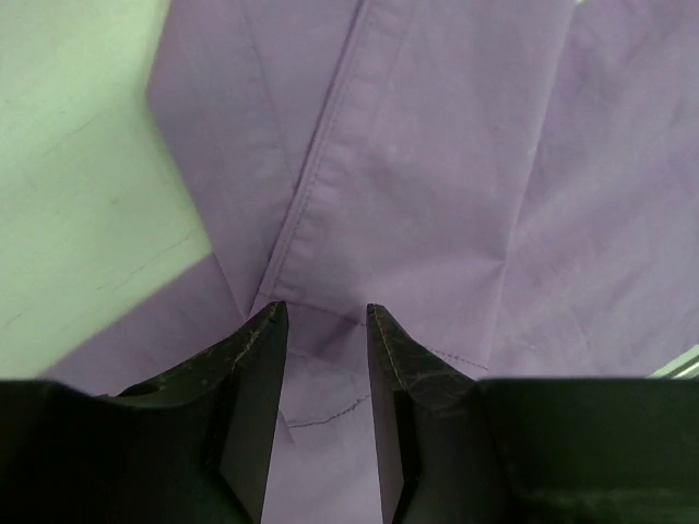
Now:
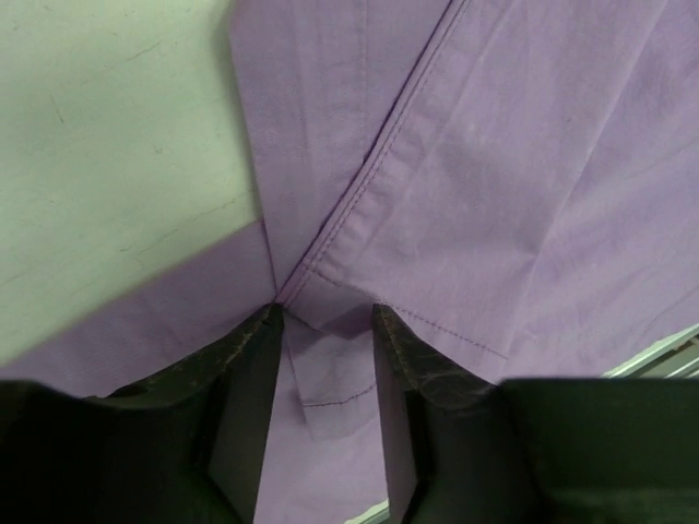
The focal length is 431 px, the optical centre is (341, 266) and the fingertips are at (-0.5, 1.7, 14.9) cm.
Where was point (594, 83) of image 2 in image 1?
[515, 89]
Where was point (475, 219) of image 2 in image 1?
[423, 232]
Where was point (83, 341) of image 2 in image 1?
[79, 367]
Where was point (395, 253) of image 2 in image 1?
[348, 272]
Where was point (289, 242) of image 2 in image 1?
[242, 271]
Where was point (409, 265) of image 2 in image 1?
[365, 282]
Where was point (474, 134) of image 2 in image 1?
[397, 154]
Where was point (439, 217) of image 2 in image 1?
[384, 234]
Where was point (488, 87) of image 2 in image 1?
[403, 109]
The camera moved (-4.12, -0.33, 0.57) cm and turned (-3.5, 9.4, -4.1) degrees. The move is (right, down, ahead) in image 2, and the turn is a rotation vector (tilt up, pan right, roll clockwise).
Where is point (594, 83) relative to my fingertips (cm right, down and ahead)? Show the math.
Same point in image 1: (515, 89)
Lens distortion: small
Without the rotation = (515, 89) rotated by (3.5, -9.4, 4.1) degrees = (453, 78)
Parallax in x = 453 - 594 = -141 px
Pixels from centre = 453 - 341 = 112 px
Depth = (focal length * move right - pixels from centre * move ahead) / parallax = (431 * (-4.12) - 112 * 0.57) / (-141) = (-1775.72 - 63.84) / (-141) = -1839.56 / (-141) = 13.0 cm
Right of the camera ~ 7.8 cm
Down from the camera ~ -5.6 cm
Offset = (right, down, depth) - fingertips = (7.8, -5.6, 13.0) - (-0.5, 1.7, 14.9) = (8.3, -7.3, -1.9) cm
Between the fingers? no
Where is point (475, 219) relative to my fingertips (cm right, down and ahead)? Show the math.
Same point in image 1: (423, 232)
Lens distortion: small
Without the rotation = (423, 232) rotated by (3.5, -9.4, 4.1) degrees = (355, 210)
Parallax in x = 355 - 475 = -120 px
Pixels from centre = 355 - 341 = 14 px
Depth = (focal length * move right - pixels from centre * move ahead) / parallax = (431 * (-4.12) - 14 * 0.57) / (-120) = (-1775.72 - 7.98) / (-120) = -1783.7 / (-120) = 14.9 cm
Right of the camera = (x - centre x) * depth / focal length = (475 - 341) * 14.9 / 431 = 4.6 cm
Down from the camera = (y - centre y) * depth / focal length = (219 - 266) * 14.9 / 431 = -1.6 cm
Offset = (right, down, depth) - fingertips = (4.6, -1.6, 14.9) - (-0.5, 1.7, 14.9) = (5.1, -3.3, 0.0) cm
Between the fingers? no
